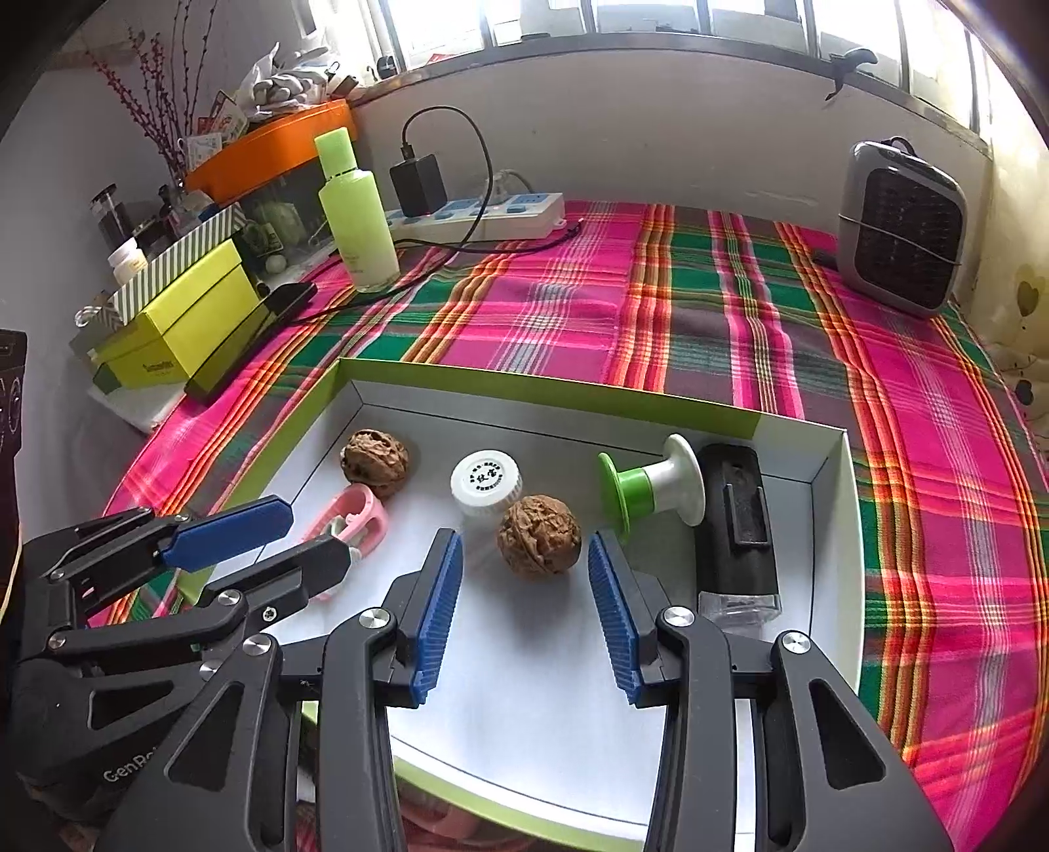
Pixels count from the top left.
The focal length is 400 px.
Operator: Which is the more compact object in reality, the green bottle or the white bottle cap @ (x=486, y=480)?
1: the white bottle cap
2: the green bottle
Robot: 1
Operator: To move the white bottle cap @ (x=486, y=480) onto the spot where the white power strip @ (x=522, y=217) is, which way and how far in camera left/right, up/down and forward/back?
1: 15mm to the right / 217mm up / 176mm forward
2: 15mm to the right / 217mm down / 176mm forward
Robot: 1
Operator: State whether the white power strip lies to the right or left of the green bottle as seen in the image.
1: right
2: left
Robot: 1
Operator: To drag the green bottle across to the white bottle cap @ (x=486, y=480), does it go up or down in the image?
1: up
2: down
Robot: 2
Operator: Is the green bottle a place that the white bottle cap @ (x=486, y=480) reaches by moving closer to the camera or farther from the camera?
1: closer
2: farther
Robot: 2
